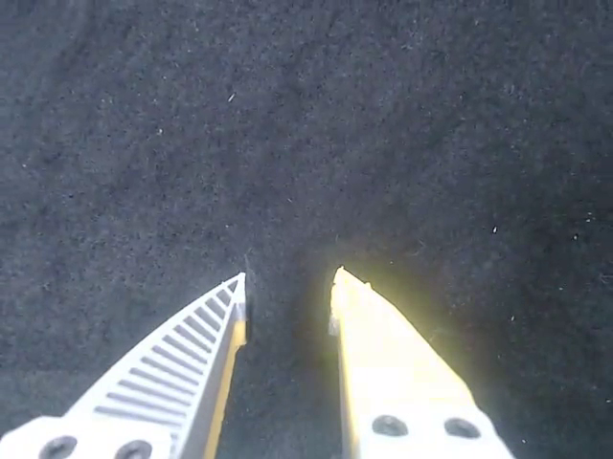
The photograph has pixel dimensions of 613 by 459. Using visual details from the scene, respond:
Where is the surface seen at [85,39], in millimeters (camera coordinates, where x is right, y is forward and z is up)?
(-77, 159, 67)

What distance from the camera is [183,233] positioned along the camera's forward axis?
0.15 meters

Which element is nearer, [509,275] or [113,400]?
[113,400]

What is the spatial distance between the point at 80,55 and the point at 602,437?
22.7 centimetres

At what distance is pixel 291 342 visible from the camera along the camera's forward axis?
0.15 meters

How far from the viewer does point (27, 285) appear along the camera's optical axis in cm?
15.7

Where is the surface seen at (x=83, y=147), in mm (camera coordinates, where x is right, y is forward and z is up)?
(-76, 158, 27)

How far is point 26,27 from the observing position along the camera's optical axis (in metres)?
0.16

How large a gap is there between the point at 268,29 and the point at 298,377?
0.406ft

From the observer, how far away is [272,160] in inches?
6.09

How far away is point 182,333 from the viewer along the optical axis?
0.10 meters

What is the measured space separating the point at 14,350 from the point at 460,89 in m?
0.18

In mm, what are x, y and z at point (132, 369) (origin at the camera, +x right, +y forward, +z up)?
(-34, 92, -31)

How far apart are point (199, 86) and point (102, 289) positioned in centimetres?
8.0

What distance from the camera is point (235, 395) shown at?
15.2 centimetres

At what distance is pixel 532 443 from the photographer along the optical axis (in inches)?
5.81

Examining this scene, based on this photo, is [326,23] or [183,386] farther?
[326,23]

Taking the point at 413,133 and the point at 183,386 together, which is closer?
the point at 183,386

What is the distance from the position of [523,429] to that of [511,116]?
0.11 meters

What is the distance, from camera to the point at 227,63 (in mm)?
157

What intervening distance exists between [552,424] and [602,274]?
0.175 feet
